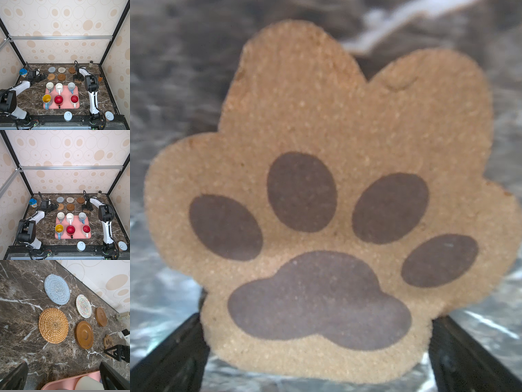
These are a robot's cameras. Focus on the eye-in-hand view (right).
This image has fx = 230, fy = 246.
<question>Please state the horizontal and vertical adjustment that aligns the gripper's axis with the brown paw-shaped coaster at pixel x=320, y=202.</question>
<answer>Move 2 millimetres to the right and 55 millimetres up.</answer>
<question>Quick one: depth of the brown paw-shaped coaster at pixel x=320, y=202?</question>
<answer>Estimated at 68 millimetres.</answer>
